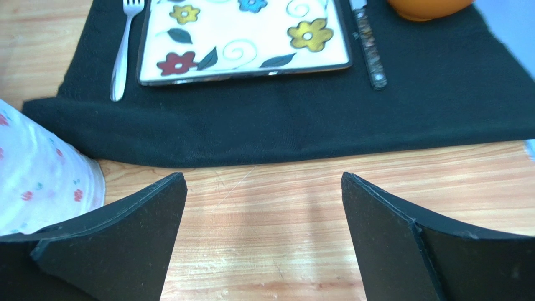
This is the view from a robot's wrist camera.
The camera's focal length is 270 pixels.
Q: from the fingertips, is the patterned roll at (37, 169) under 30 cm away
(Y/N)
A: Y
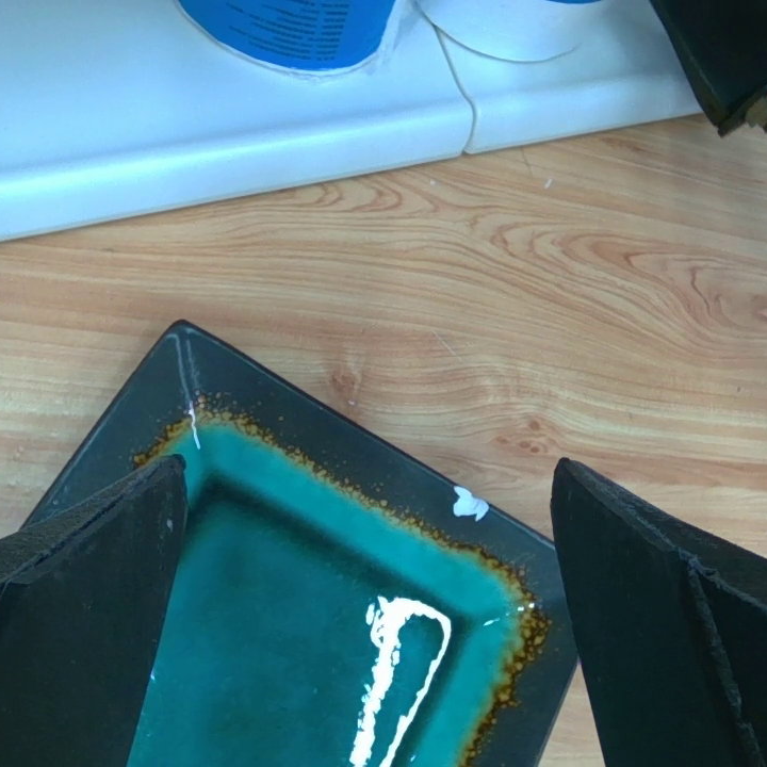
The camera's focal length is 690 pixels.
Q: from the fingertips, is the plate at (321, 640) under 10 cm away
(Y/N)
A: N
